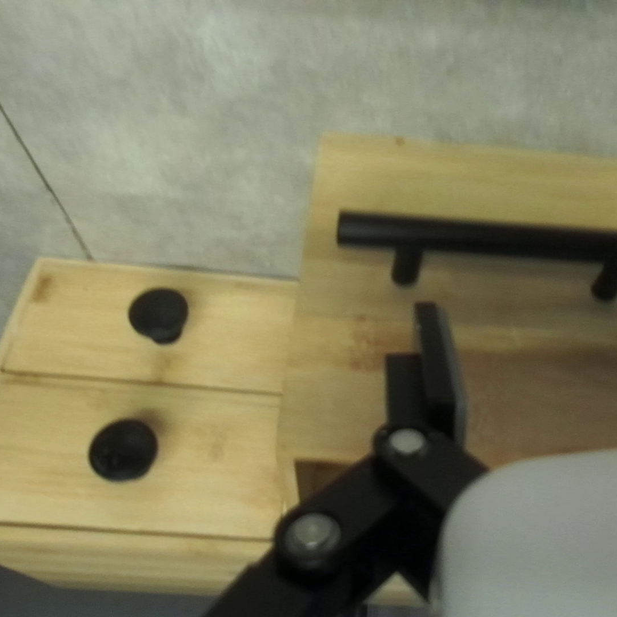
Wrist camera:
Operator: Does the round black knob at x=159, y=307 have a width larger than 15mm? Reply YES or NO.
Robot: YES
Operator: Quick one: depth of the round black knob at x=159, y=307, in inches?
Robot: 13.0in
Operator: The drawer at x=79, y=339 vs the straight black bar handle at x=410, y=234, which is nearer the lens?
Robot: The straight black bar handle
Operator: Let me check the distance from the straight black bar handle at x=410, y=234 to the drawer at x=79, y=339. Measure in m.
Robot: 0.227m
